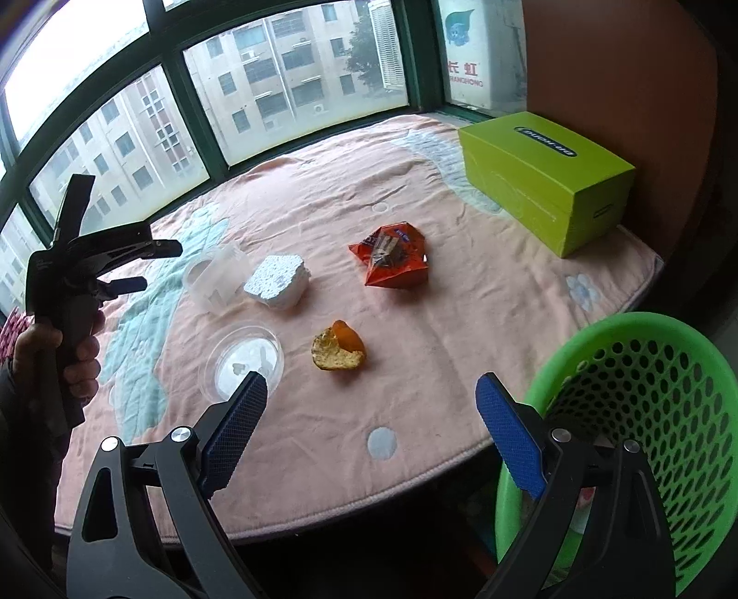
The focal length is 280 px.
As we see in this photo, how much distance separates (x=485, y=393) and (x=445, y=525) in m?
0.33

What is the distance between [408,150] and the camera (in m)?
0.50

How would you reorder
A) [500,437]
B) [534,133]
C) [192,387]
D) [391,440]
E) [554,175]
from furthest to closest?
1. [534,133]
2. [192,387]
3. [554,175]
4. [391,440]
5. [500,437]

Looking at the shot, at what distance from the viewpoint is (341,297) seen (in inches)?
11.26

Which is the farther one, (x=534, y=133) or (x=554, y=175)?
(x=534, y=133)

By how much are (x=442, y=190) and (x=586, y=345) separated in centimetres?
29.4

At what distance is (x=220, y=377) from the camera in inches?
9.84

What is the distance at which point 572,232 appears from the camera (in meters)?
0.23

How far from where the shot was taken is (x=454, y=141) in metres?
0.50

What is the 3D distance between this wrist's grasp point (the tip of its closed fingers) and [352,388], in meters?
0.10

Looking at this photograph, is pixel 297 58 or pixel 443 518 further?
pixel 297 58

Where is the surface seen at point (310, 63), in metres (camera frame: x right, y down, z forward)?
(-0.156, -0.604, 0.535)

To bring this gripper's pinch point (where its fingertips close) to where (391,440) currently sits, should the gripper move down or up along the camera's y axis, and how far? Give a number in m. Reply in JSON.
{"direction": "down", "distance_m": 0.066}

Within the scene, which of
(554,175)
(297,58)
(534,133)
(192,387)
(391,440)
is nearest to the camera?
(391,440)

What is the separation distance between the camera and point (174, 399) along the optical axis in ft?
0.79

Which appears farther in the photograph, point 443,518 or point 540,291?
point 443,518

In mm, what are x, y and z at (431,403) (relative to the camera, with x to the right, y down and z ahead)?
(45, 79, 199)

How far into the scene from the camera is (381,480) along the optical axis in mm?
169

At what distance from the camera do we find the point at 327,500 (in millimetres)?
164

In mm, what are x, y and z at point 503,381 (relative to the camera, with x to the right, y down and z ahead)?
(102, 64, 195)

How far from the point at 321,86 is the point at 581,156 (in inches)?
25.95

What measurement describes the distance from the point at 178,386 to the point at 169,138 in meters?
0.64

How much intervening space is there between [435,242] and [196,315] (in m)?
0.31

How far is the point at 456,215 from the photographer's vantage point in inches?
13.30

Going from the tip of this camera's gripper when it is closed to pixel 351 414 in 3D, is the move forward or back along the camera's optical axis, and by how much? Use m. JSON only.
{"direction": "forward", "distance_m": 0.078}

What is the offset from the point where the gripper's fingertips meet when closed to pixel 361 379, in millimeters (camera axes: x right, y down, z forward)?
(-9, 30, 95)

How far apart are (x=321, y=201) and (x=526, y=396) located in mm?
383
